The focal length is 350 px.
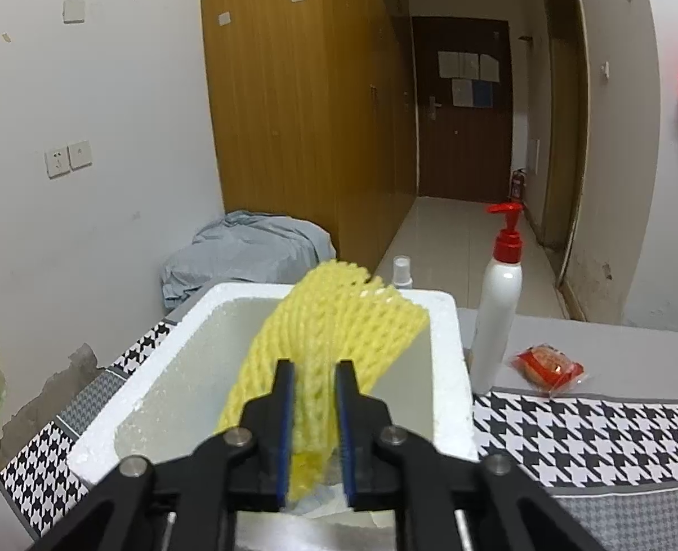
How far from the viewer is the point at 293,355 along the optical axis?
0.13m

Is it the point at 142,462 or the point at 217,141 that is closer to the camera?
the point at 142,462

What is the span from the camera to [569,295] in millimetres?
1732

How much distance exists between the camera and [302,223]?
4.784 feet

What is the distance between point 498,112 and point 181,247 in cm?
334.0

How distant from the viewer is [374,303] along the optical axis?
152mm

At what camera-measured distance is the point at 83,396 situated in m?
0.34

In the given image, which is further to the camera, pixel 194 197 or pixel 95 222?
pixel 194 197

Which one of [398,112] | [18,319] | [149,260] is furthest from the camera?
[398,112]

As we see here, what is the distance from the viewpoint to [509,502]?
0.176 ft

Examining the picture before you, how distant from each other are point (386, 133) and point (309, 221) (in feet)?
3.65

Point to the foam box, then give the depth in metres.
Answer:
(445, 348), 0.176 metres

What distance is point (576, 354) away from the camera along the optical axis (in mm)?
374

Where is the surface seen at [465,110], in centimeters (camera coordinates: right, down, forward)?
(137.2, -174.7, 321.1)

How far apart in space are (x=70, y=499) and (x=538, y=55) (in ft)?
11.85

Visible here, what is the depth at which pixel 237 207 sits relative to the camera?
1613 mm

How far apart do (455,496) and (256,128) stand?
1544 mm

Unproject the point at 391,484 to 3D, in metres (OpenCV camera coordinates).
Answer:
(0.012, 0.046, 0.066)
